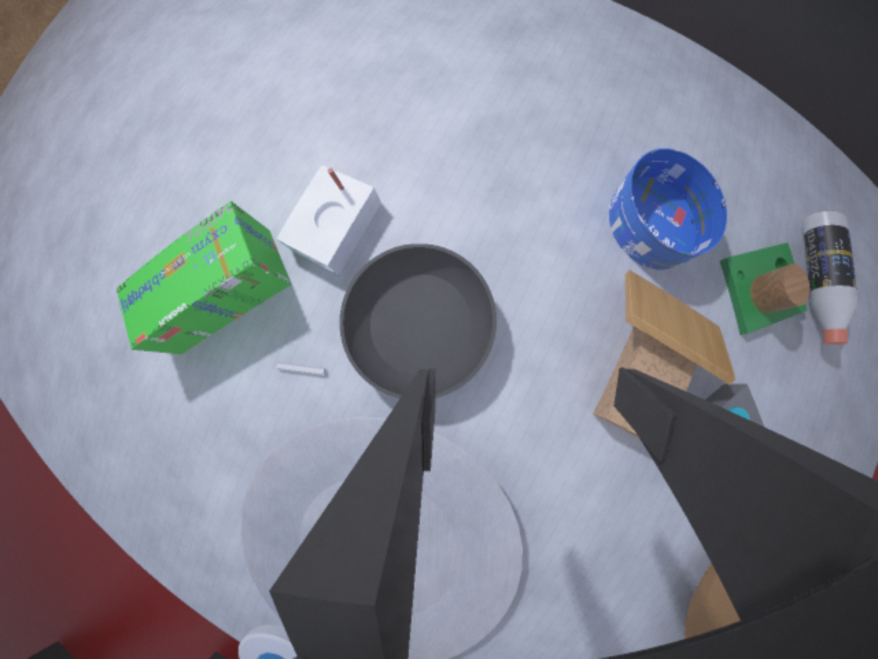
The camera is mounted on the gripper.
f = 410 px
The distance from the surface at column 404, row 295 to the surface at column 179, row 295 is 7.2 inches.
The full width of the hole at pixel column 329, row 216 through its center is 1.1 inches.
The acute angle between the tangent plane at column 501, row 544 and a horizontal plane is 16°.
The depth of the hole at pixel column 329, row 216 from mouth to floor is 0.2 inches.
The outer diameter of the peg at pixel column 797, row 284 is 1.4 inches.
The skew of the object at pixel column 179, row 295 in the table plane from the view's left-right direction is 28°.
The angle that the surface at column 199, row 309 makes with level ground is 89°.
